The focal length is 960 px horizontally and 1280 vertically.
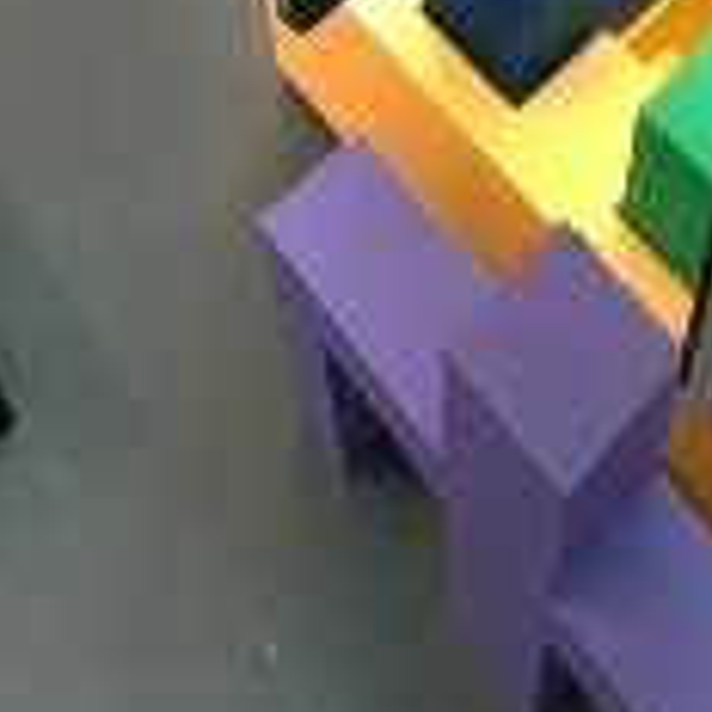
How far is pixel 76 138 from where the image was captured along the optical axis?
0.33m

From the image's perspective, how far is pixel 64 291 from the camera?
0.30 meters

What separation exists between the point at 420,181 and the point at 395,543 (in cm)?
7.8

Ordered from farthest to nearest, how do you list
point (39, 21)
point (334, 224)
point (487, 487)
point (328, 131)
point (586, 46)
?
point (39, 21)
point (328, 131)
point (586, 46)
point (334, 224)
point (487, 487)

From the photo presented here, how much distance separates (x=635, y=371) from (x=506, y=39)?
101 mm

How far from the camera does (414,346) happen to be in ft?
0.66

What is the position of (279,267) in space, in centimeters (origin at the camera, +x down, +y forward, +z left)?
(-1.5, 22.1, 1.7)

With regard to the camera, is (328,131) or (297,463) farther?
(328,131)

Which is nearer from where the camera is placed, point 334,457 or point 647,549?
point 647,549

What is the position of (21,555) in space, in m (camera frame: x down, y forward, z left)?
(0.040, 0.265, 0.088)

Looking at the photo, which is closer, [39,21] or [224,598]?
[224,598]

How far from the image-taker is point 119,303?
296 millimetres

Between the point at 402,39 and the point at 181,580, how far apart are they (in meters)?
0.12

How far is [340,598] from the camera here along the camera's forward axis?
251 mm

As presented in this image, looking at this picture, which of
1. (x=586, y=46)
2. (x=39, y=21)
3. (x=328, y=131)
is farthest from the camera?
(x=39, y=21)

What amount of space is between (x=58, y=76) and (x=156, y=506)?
134 millimetres

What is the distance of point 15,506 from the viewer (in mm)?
271

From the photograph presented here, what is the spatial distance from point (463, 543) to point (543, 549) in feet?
0.13

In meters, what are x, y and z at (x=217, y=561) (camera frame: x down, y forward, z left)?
(0.041, 0.258, 0.036)

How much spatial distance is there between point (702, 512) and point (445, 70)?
0.11 metres

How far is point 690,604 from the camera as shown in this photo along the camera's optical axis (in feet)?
0.56

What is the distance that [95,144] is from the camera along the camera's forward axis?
32.4 centimetres

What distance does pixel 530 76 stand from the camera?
0.24m
